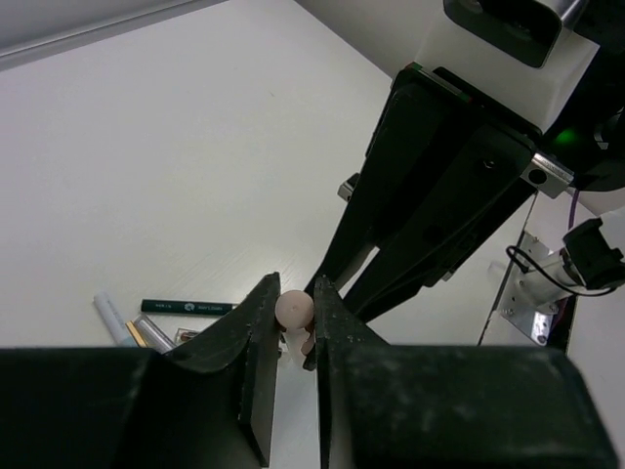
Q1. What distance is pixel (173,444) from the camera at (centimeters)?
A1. 4.6 centimeters

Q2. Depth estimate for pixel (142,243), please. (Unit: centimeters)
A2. 43.1 centimeters

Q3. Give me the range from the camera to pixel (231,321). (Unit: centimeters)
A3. 9.6 centimeters

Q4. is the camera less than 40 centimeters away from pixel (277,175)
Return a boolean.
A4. false

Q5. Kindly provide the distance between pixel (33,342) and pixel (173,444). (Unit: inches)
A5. 15.6 inches

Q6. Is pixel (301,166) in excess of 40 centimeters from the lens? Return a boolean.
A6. true

